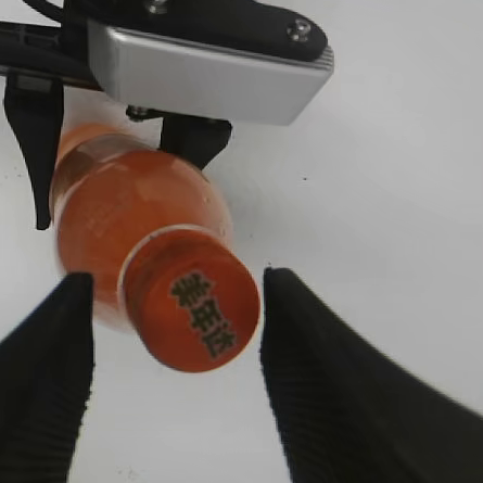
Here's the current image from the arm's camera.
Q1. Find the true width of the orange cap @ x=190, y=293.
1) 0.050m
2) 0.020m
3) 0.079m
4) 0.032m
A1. 4

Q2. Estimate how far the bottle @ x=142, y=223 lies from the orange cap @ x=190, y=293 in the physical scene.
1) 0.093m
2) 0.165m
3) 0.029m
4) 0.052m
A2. 3

